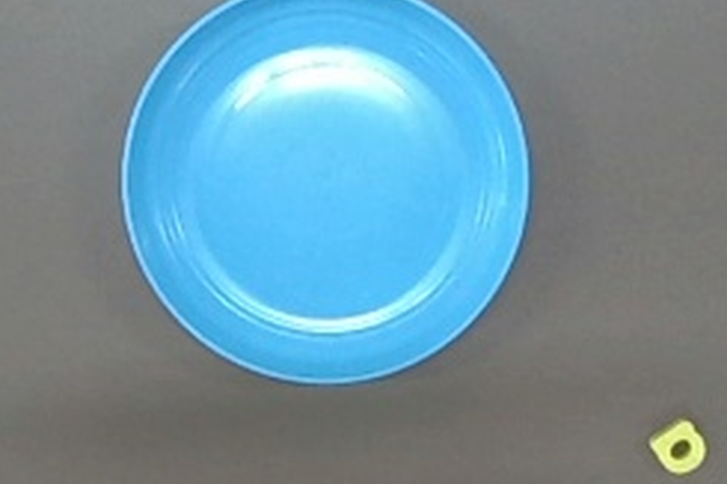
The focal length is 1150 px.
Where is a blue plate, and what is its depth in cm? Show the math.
Position in the image: (324, 158)
Edge pixels: (126, 179), (526, 179)
Size in the image = 526 - 126 = 400 px
Physical size ≈ 19.5 cm
Distance from the camera = focal length × physical size / size in the image = 1150 × 19.5 / 400 = 56.1 cm
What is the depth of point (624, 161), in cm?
58.1
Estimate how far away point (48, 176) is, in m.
0.583
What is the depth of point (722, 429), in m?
0.600
